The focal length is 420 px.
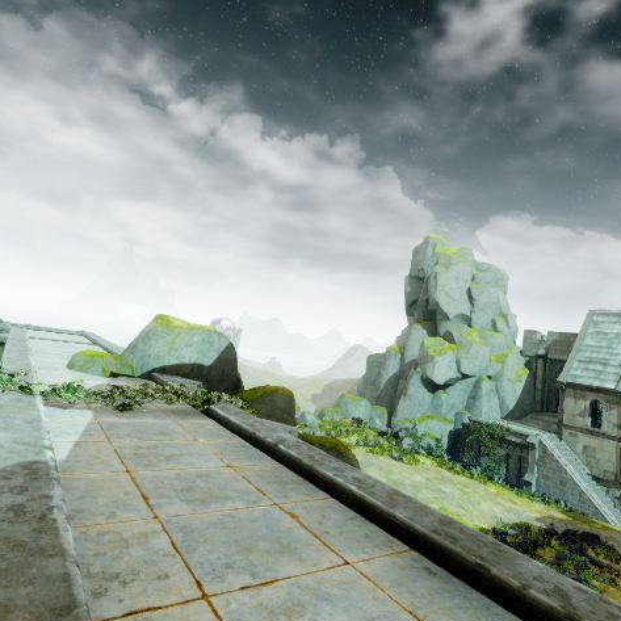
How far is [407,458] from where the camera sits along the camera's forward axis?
27.9 meters

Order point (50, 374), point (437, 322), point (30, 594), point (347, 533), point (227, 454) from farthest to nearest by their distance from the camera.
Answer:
1. point (437, 322)
2. point (50, 374)
3. point (227, 454)
4. point (347, 533)
5. point (30, 594)

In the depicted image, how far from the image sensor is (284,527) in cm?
442

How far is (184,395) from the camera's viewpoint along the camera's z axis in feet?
29.8

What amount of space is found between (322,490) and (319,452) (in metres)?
0.97

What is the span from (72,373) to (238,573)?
10290mm

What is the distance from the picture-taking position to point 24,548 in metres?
3.04

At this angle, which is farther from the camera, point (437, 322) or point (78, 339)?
point (437, 322)

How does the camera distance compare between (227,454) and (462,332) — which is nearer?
(227,454)

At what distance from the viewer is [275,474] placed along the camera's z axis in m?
5.98

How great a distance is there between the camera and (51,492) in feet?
12.8

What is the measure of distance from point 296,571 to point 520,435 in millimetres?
30525

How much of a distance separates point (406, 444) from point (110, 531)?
1128 inches

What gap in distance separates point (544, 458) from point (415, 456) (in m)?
8.52

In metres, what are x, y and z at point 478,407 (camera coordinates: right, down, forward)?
(13.98, 7.95, 34.80)

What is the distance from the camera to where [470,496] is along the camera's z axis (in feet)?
81.8

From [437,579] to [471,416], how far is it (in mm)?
32226

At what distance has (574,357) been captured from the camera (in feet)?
100

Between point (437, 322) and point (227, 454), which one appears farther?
point (437, 322)

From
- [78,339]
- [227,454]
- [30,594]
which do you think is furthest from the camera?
[78,339]

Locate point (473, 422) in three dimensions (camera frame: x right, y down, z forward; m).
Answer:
(12.65, 8.53, 32.61)

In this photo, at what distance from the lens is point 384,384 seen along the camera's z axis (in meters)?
43.5

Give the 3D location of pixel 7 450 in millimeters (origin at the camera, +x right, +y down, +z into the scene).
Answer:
(-3162, 1451, 4771)
